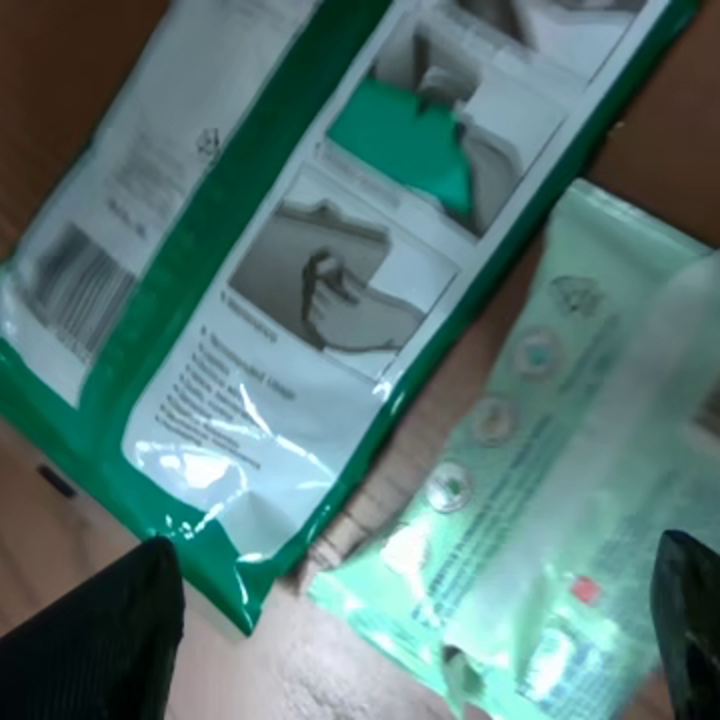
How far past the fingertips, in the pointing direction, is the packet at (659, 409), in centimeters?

6.1cm

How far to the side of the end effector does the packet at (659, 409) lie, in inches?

right by 2.3in

